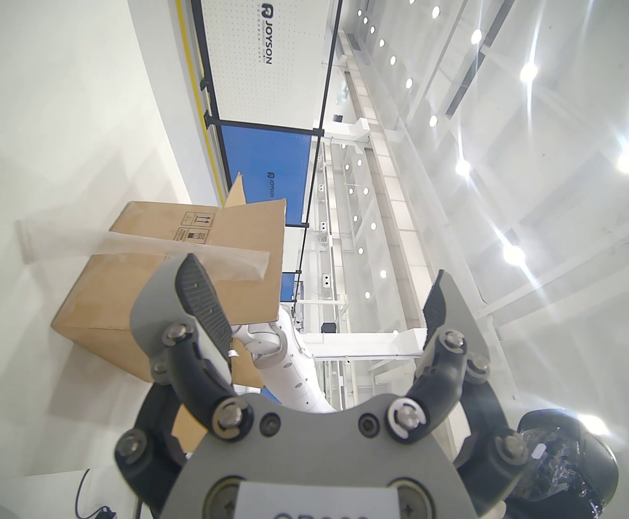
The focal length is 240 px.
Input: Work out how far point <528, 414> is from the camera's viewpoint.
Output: approx. 486 millimetres
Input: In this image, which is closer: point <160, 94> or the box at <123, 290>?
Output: the box at <123, 290>
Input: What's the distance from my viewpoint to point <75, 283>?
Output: approx. 296 millimetres
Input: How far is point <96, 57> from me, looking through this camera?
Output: approx. 290 millimetres
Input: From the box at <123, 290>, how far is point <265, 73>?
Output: approx. 2405 millimetres
